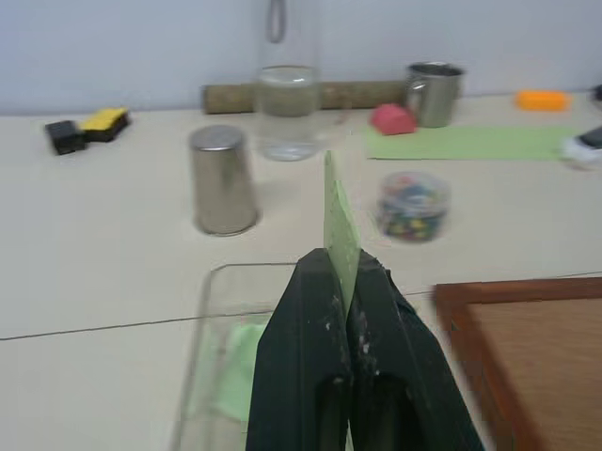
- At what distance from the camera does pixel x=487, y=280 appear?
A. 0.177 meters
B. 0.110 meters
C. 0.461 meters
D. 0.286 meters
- D
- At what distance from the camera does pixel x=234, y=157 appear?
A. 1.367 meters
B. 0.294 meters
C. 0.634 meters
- B
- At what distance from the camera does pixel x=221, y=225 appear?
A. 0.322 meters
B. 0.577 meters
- A
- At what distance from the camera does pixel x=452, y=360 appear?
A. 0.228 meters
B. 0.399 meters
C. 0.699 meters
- A
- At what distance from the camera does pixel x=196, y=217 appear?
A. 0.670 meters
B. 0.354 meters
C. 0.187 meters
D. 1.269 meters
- B
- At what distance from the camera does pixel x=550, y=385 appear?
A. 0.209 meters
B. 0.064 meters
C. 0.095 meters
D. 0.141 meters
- A
